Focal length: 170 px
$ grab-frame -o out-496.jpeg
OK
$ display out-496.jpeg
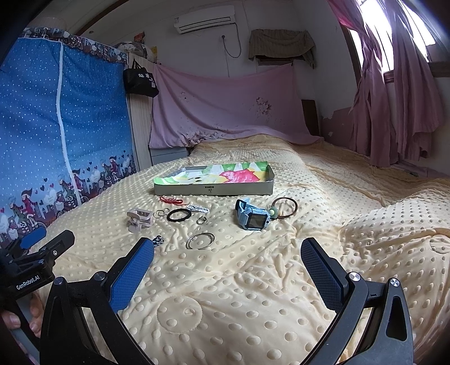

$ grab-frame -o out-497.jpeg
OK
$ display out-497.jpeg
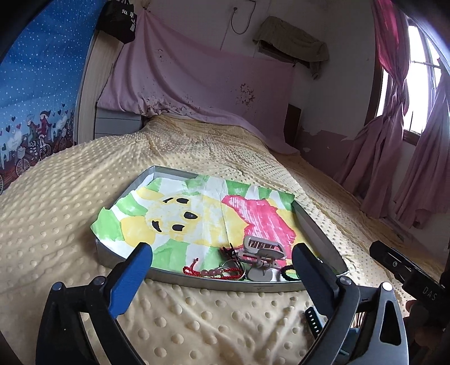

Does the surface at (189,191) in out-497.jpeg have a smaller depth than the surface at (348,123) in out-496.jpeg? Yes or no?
yes
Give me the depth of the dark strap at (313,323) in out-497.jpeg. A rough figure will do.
14 centimetres
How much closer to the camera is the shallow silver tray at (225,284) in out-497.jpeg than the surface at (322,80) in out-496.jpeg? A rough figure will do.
122 centimetres
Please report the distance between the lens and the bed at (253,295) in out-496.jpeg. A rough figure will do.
16 centimetres
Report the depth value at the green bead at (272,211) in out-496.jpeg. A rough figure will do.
33 centimetres
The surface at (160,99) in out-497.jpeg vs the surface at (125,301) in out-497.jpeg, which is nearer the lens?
the surface at (125,301) in out-497.jpeg
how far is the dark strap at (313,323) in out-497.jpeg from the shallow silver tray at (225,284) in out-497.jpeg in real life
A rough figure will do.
12 centimetres
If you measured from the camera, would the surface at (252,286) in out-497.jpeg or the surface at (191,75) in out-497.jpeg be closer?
the surface at (252,286) in out-497.jpeg
